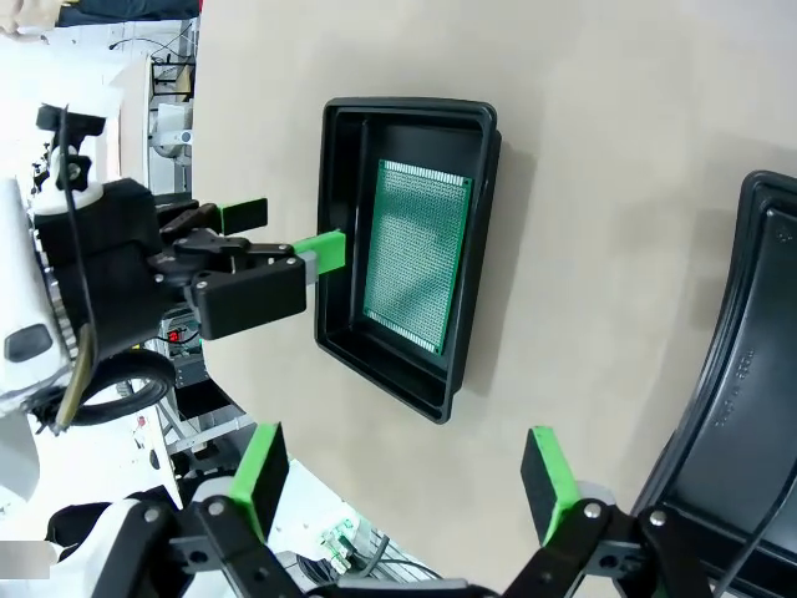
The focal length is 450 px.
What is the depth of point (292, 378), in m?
0.458
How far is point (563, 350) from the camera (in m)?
0.240
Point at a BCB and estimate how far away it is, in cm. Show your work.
Location: (416, 257)
Opposite edges: (398, 334), (427, 168)
Apparent size = sqrt((427 - 398)**2 + (334 - 168)**2) = 169 px
Physical size ~ 12.1 cm
Depth = focal length * physical size / apparent size = 450 * 12.1 / 169 = 32.2 cm
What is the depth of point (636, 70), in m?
0.174
